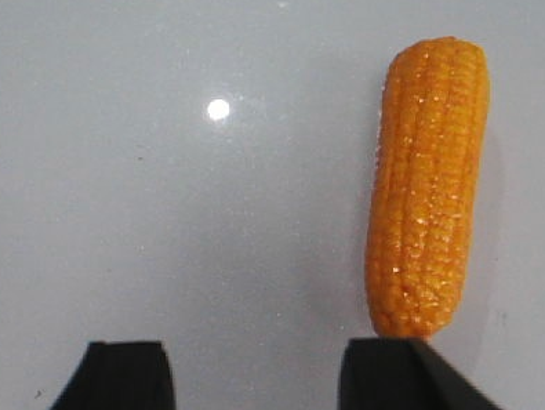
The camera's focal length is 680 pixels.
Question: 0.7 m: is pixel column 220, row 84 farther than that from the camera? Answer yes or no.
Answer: no

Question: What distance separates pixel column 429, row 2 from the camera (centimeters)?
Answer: approximately 35.2 cm

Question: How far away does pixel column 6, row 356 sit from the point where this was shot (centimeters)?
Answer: approximately 30.1 cm

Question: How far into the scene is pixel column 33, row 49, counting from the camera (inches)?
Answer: approximately 14.5 in

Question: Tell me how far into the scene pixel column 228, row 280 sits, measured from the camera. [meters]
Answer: approximately 0.305 m

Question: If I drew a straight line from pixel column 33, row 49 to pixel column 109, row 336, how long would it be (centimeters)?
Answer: approximately 16.9 cm

